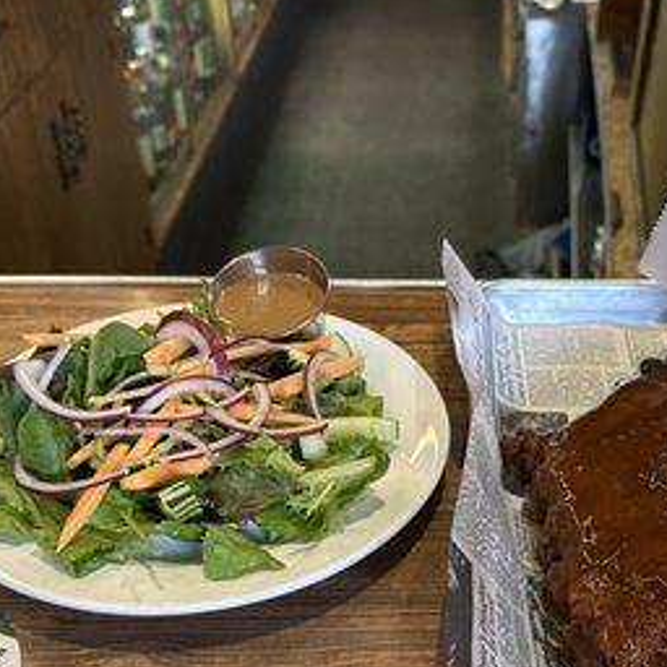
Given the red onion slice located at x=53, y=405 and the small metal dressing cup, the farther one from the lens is the small metal dressing cup.
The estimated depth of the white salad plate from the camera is 50.9cm.
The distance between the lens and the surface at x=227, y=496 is 52.9cm.
